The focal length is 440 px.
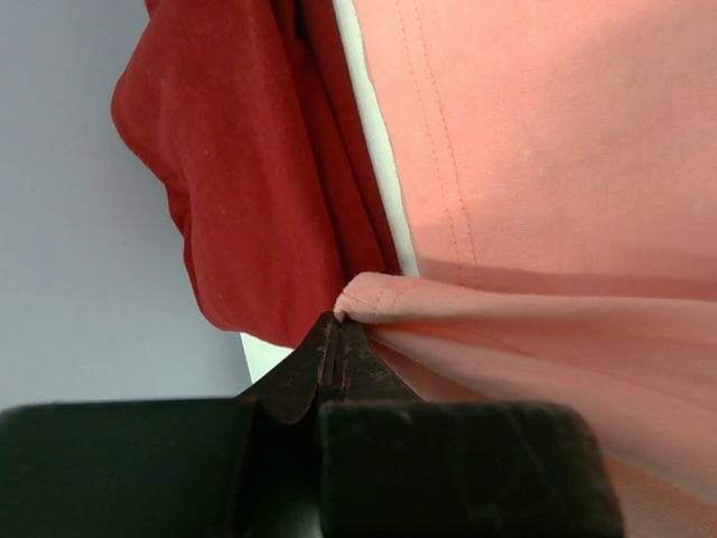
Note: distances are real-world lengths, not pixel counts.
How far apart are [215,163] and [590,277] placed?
16.8 cm

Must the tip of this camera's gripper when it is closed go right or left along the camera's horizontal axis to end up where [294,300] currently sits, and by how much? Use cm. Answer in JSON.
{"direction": "left", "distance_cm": 2.3}

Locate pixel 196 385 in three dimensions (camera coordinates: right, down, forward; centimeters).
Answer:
(-14.3, 9.5, 37.7)

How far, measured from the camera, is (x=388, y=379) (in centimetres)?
9.1

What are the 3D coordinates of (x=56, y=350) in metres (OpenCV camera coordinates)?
(-0.225, 0.055, 0.319)

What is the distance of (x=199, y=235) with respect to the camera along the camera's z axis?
258mm

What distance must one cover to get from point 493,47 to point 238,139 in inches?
4.59

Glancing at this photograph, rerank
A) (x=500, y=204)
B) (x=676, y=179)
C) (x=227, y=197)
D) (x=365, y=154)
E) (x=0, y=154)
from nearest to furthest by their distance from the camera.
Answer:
(x=676, y=179), (x=500, y=204), (x=365, y=154), (x=227, y=197), (x=0, y=154)

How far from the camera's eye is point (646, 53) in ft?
0.279

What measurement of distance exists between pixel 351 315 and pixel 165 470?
0.111 m

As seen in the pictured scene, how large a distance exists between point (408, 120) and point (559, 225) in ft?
0.203

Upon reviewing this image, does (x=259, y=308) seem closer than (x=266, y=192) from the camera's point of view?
No

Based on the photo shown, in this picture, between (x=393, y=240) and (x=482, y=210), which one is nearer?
(x=482, y=210)

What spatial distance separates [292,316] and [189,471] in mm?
165

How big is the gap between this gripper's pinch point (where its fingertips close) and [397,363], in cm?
2.3

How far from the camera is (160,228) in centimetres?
34.7

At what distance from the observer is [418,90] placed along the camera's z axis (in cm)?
13.7

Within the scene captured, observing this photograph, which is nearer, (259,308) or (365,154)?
(365,154)

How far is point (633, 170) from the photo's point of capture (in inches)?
3.64

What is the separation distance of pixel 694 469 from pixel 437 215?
9.1cm

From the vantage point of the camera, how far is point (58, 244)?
0.314 meters

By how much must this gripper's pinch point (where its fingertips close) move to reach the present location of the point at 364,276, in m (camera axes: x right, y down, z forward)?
(0.007, -0.016, 0.005)

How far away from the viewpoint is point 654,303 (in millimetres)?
92

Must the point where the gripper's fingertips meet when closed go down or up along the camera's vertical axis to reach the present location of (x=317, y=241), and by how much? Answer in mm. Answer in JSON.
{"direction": "up", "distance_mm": 29}

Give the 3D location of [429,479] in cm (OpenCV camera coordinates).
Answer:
(0.5, 1.4, 3.1)

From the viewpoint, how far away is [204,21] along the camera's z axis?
6.93 inches

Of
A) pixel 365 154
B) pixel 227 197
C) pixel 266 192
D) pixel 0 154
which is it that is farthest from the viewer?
pixel 0 154
